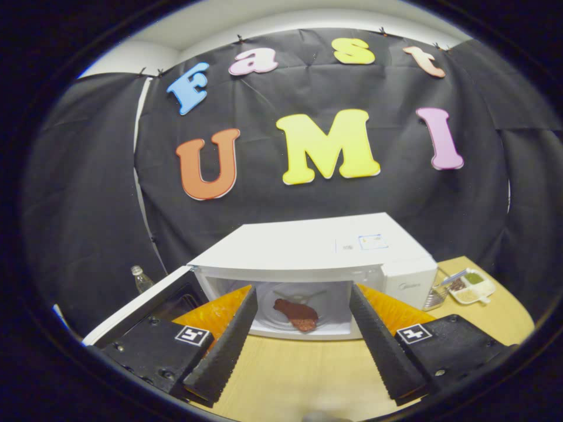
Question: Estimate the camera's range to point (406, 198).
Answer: 58.6 centimeters

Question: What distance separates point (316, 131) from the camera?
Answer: 65.1 centimeters

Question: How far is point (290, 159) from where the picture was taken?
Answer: 68.8 centimeters

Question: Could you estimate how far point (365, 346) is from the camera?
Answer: 27.4 centimeters

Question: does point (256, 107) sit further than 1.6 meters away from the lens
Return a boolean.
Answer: false

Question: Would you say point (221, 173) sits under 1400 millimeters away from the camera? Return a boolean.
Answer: true

